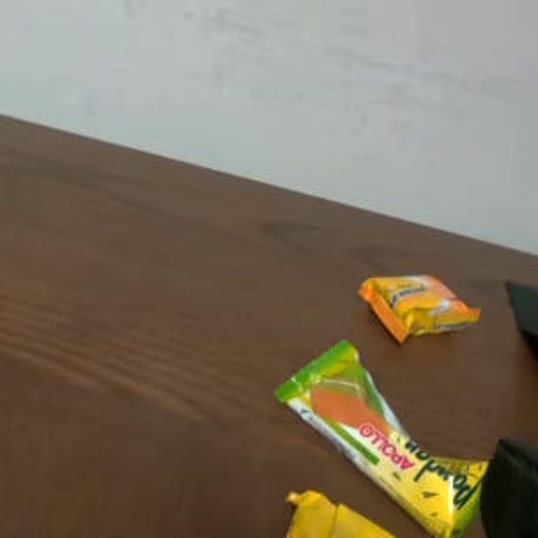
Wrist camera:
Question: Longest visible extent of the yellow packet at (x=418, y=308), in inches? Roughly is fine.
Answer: 3 inches

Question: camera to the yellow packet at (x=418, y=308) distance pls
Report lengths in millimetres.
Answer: 422 millimetres

